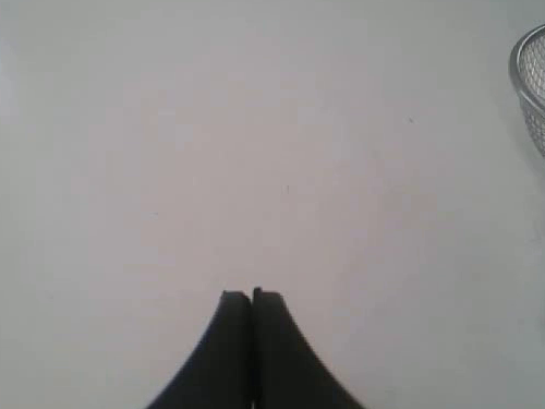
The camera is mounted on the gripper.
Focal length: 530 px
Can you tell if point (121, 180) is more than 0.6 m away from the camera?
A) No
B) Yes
A
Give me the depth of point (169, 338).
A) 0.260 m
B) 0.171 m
A
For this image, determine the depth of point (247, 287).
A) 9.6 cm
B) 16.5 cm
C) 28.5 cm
C
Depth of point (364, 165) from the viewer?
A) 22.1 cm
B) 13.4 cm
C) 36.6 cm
C
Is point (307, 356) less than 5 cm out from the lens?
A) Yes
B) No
B
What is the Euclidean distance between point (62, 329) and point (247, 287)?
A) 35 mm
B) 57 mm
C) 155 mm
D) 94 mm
D
